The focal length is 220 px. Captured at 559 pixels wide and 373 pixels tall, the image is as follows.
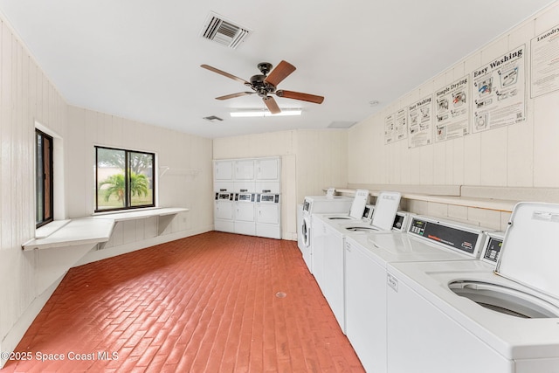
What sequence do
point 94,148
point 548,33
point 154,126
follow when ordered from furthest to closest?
point 154,126
point 94,148
point 548,33

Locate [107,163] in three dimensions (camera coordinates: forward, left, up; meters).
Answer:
(4.14, 3.21, 0.42)

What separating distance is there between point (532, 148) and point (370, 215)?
1561mm

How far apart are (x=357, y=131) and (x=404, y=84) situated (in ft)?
6.03

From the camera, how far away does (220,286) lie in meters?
2.93

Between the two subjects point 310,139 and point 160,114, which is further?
point 310,139

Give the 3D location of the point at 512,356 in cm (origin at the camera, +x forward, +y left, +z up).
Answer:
(64, -68, -50)

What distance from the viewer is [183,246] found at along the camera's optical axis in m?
4.67

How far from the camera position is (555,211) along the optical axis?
1116 millimetres

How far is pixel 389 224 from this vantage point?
238 centimetres

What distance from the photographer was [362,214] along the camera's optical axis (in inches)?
120

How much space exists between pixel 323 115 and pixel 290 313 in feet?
10.6

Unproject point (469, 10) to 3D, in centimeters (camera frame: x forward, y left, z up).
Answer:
(156, -134, 124)

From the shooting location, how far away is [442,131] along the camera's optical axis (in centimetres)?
235

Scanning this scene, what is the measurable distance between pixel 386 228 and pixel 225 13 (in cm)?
244

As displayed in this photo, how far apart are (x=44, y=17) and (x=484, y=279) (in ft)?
11.1

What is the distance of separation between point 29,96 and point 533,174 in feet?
14.2

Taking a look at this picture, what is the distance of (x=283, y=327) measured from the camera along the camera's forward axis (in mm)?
2109

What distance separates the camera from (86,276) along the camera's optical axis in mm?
3176

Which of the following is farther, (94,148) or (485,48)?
(94,148)

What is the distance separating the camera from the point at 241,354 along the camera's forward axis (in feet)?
5.86

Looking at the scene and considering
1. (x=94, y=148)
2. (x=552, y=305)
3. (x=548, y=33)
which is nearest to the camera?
(x=552, y=305)

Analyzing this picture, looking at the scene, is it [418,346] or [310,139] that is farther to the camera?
[310,139]
